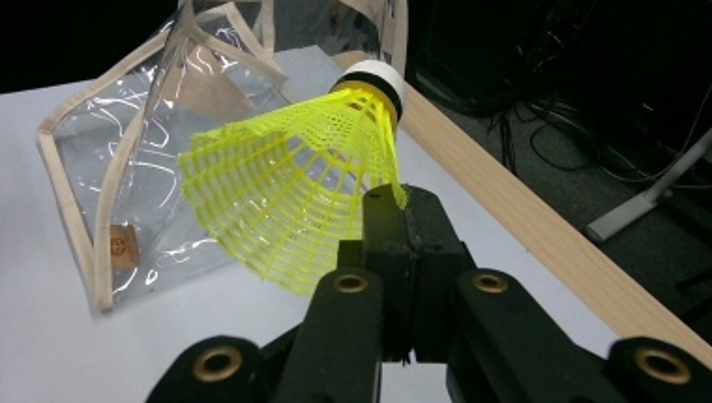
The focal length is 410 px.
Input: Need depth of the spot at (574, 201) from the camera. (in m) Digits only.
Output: 1.417
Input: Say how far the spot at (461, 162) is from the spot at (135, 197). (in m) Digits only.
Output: 0.349
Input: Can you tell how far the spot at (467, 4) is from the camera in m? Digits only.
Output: 1.519
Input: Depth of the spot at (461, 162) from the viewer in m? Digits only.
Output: 0.490
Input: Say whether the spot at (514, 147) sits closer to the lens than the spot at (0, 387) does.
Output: no
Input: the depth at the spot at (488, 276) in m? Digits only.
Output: 0.074
